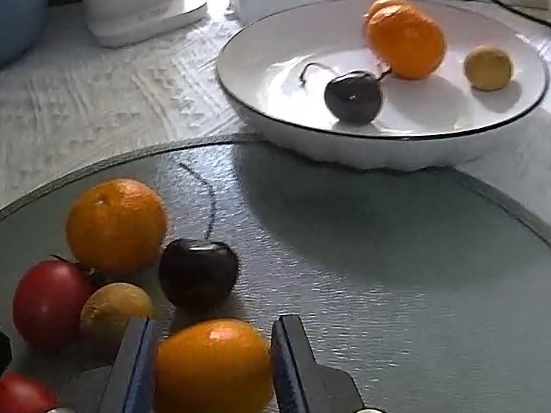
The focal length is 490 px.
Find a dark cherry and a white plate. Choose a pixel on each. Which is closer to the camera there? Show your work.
Dark cherry: pixel (200, 274), depth ≈ 15.9 cm
White plate: pixel (275, 65), depth ≈ 27.9 cm
Comparison: 15.9 < 27.9
Answer: dark cherry
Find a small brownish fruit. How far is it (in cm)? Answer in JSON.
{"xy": [114, 309], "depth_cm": 15.2}
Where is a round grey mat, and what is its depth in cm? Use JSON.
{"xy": [496, 317], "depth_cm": 14.1}
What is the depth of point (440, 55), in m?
0.229
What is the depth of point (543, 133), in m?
0.205
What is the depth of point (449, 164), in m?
0.184
